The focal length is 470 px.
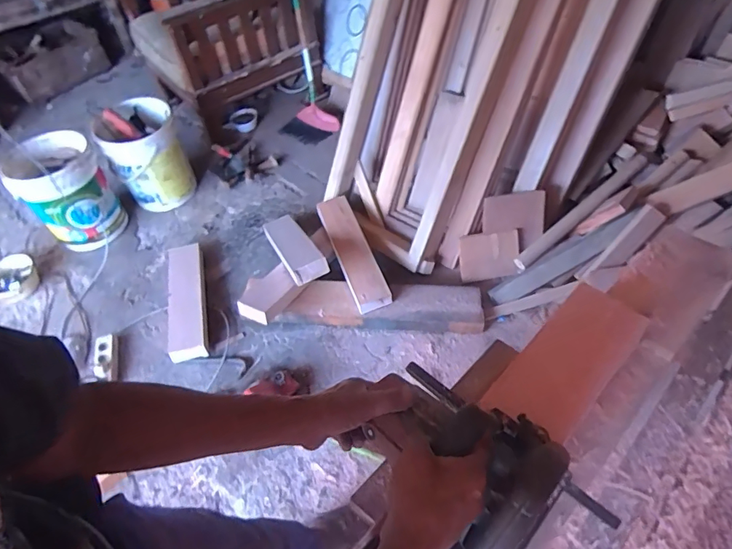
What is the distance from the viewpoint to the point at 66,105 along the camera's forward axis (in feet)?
7.74

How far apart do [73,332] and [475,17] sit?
1772mm

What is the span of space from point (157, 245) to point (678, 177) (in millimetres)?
1945

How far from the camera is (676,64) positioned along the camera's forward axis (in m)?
1.74

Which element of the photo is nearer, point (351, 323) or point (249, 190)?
point (351, 323)

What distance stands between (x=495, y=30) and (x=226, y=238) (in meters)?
1.23

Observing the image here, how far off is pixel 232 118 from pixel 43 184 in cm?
96.9

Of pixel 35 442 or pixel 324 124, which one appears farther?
pixel 324 124

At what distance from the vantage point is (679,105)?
1.66m

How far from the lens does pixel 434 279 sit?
1676 mm

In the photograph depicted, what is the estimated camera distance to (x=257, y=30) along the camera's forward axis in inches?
83.95

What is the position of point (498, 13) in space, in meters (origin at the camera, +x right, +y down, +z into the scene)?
(0.421, -0.833, 1.485)

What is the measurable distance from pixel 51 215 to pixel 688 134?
229.6 centimetres

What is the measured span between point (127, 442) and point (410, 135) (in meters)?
1.50

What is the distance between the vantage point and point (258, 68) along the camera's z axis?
212.1 cm

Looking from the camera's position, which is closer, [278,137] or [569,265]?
[569,265]

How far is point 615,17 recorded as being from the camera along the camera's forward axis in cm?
141.6

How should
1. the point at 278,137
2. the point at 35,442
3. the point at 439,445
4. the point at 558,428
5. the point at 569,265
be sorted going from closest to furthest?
the point at 35,442 < the point at 439,445 < the point at 558,428 < the point at 569,265 < the point at 278,137

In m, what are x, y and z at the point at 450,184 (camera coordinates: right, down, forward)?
(0.307, -0.325, 1.683)

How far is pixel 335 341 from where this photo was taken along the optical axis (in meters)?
1.60

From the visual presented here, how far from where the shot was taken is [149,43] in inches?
79.45

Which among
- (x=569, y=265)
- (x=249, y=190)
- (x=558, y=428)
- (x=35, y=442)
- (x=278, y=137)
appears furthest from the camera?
(x=278, y=137)

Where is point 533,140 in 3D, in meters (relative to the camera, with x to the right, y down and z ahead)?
(0.576, -0.459, 1.599)
